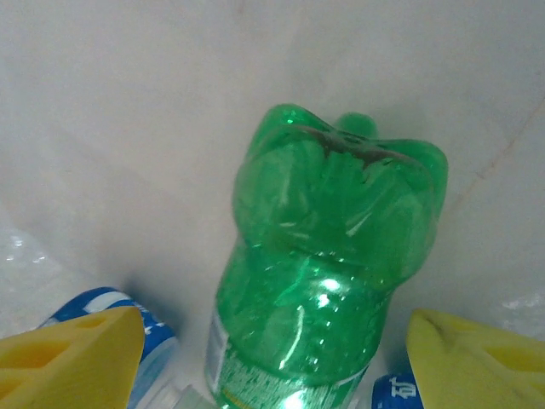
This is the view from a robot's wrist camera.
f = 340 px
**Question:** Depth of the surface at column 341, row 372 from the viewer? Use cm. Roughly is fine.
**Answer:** That's 10 cm.

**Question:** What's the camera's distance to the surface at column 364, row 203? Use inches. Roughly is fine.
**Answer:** It's 3 in away.

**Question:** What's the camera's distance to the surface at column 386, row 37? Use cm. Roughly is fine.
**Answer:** Estimated at 13 cm.

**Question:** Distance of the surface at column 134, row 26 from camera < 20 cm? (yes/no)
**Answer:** yes

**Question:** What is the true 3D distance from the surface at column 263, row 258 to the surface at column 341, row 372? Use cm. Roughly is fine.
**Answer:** Close to 4 cm.

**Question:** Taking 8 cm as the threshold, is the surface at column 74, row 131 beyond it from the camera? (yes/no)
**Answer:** yes

